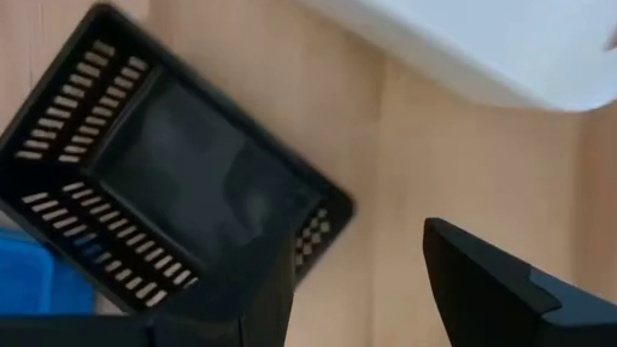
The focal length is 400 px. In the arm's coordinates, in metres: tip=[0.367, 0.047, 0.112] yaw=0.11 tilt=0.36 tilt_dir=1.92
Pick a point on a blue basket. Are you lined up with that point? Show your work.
Blue basket: pixel (6, 277)
Spot straight below the gripper: (366, 196)
Offset right in the picture ≈ -0.191 m
Offset up in the picture ≈ -0.042 m
Picture right, in the arm's axes = (cos(yaw), sin(yaw)) = (cos(0.11), sin(0.11)) = (0.994, 0.110)
Picture up, in the arm's axes = (-sin(yaw), cos(yaw)) = (-0.110, 0.994)
Move = offset right × picture right + offset up × picture up = -0.191 × (0.994, 0.110) + (-0.042) × (-0.110, 0.994) = (-0.185, -0.063) m
Goal = tip + move = (0.367, 0.047) + (-0.185, -0.063) = (0.182, -0.016) m
Distance to move = √((-0.185)² + (-0.063)²) = 0.195 m
Lined up (within 0.02 m)? 0.195 ≥ 0.02, so no
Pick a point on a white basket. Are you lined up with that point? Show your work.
White basket: pixel (501, 16)
Spot straight below the gripper: (366, 196)
Offset right in the picture ≈ 0.076 m
Offset up in the picture ≈ 0.102 m
Picture right, in the arm's axes = (cos(yaw), sin(yaw)) = (cos(0.11), sin(0.11)) = (0.994, 0.110)
Picture up, in the arm's axes = (-sin(yaw), cos(yaw)) = (-0.110, 0.994)
Move = offset right × picture right + offset up × picture up = 0.076 × (0.994, 0.110) + 0.102 × (-0.110, 0.994) = (0.064, 0.110) m
Goal = tip + move = (0.367, 0.047) + (0.064, 0.110) = (0.431, 0.157) m
Distance to move = √(0.064² + 0.110²) = 0.127 m
Lined up (within 0.02 m)? 0.127 ≥ 0.02, so no
